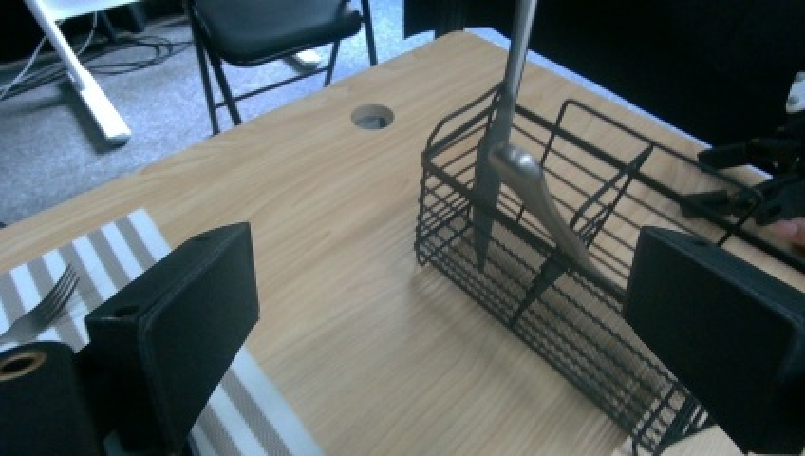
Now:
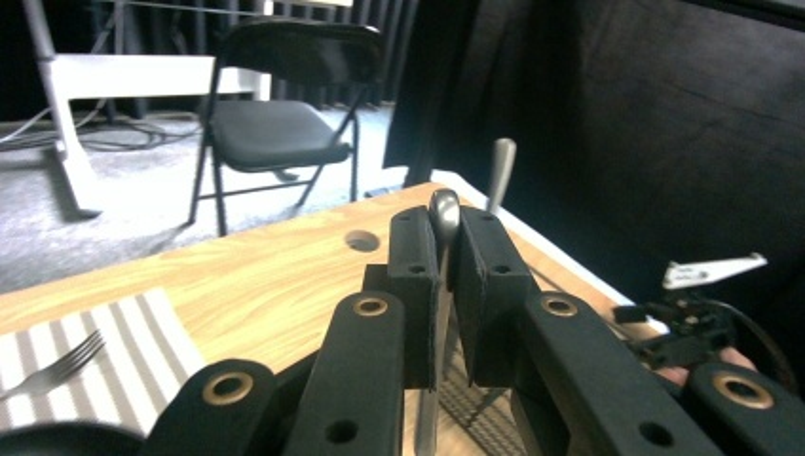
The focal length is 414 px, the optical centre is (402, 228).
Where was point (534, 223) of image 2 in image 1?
[589, 71]
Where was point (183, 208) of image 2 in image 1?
[205, 119]
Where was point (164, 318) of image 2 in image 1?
[150, 240]
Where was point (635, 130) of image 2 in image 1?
out of view
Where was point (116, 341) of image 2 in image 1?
[100, 271]
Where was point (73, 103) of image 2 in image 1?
[67, 26]
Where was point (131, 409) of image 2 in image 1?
hidden
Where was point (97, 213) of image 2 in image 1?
[125, 140]
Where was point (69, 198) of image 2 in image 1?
[96, 129]
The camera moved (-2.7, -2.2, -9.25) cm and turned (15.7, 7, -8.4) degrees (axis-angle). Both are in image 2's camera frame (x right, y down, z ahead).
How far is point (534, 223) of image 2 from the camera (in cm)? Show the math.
Same point in image 1: (589, 71)
Lens distortion: small
Without the rotation = (589, 71) rotated by (-15.7, -7, 8.4) degrees = (534, 217)
Disparity in y = 217 - 223 = -6 px, too small to triangulate
Estimated depth: about 159.1 cm
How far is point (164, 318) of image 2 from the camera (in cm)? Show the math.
Same point in image 1: (150, 240)
Lens distortion: small
Without the rotation = (150, 240) rotated by (-15.7, -7, 8.4) degrees = (56, 317)
Disparity in x = 56 - 164 = -108 px
Pixels from centre = 56 - 402 = -346 px
Depth = (focal length * move right - pixels from centre * move ahead) / disparity = (414 * (-2.7) - (-346) * (-9.25)) / (-108) = (-1117.8 - 3200.5) / (-108) = -4318.3 / (-108) = 40.0 cm
